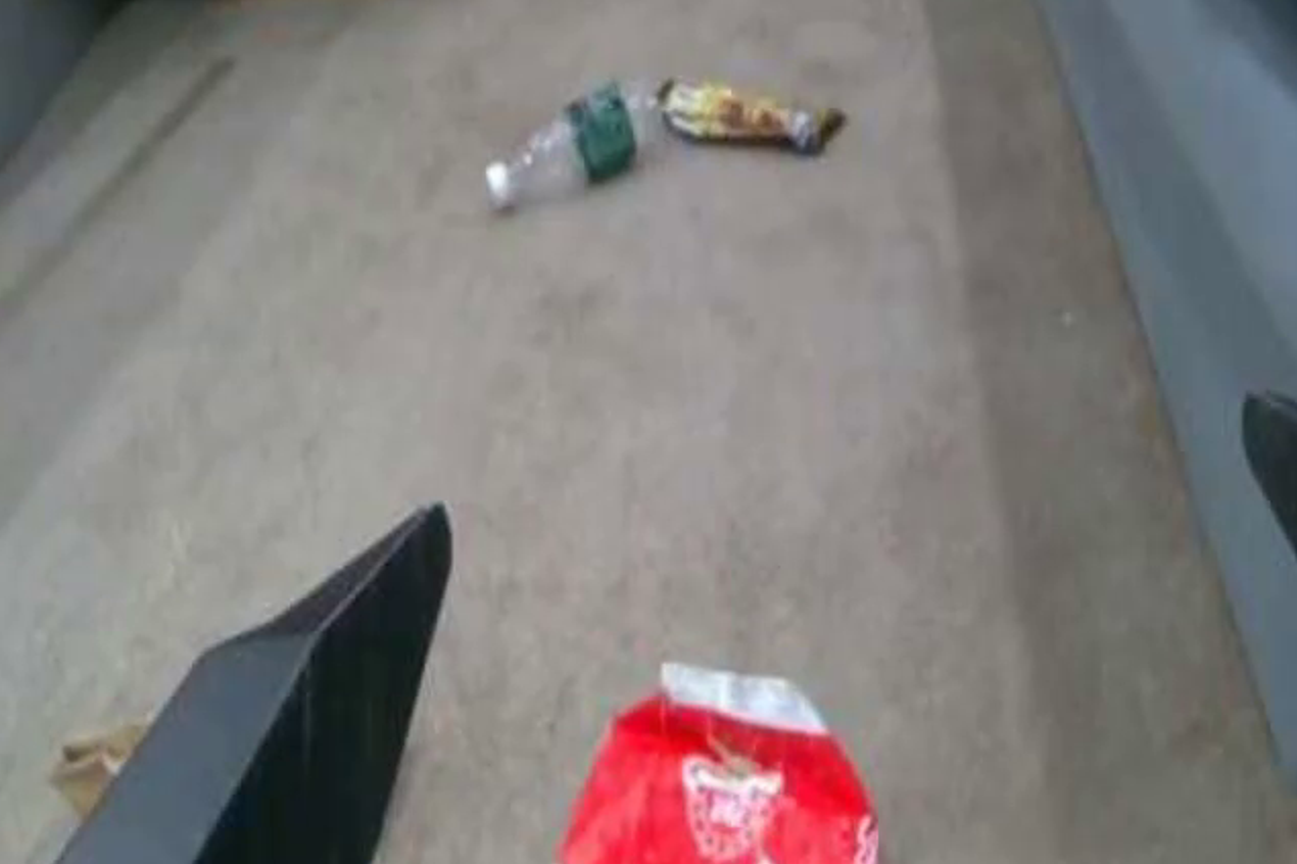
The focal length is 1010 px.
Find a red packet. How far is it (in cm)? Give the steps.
Location: (717, 828)
Opposite edges: (591, 767), (878, 853)
Size in the image = sqrt((878 - 591)^2 + (853 - 767)^2) = 300 px
Physical size: about 15.0 cm
Depth = focal length * physical size / size in the image = 1010 * 15.0 / 300 = 50.5 cm
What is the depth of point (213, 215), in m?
1.076
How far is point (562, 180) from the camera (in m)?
0.993
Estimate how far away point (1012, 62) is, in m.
1.050
